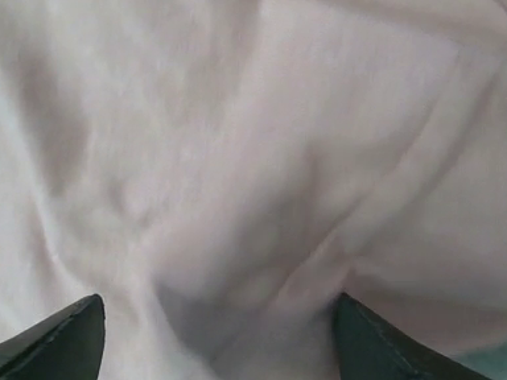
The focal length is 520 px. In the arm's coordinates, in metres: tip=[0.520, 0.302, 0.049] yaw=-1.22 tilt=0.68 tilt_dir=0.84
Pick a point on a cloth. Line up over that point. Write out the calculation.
Cloth: pixel (215, 129)
Where the gripper would land: (232, 293)
Error right in the image ≈ -0.008 m
Error up in the image ≈ 0.049 m
Image right, in the arm's axes = (cos(yaw), sin(yaw)) = (cos(-1.22), sin(-1.22)) = (0.344, -0.939)
Image up, in the arm's axes = (-sin(yaw), cos(yaw)) = (0.939, 0.344)
Move = error right * image right + error up * image up = -0.008 * (0.344, -0.939) + 0.049 * (0.939, 0.344) = (0.043, 0.024) m
Target = tip + move = (0.520, 0.302) + (0.043, 0.024) = (0.563, 0.326) m
Length of the move = sqrt(0.043^2 + 0.024^2) = 0.049 m
Lined up before moving (within 0.02 m)? 0.049 >= 0.02, so no
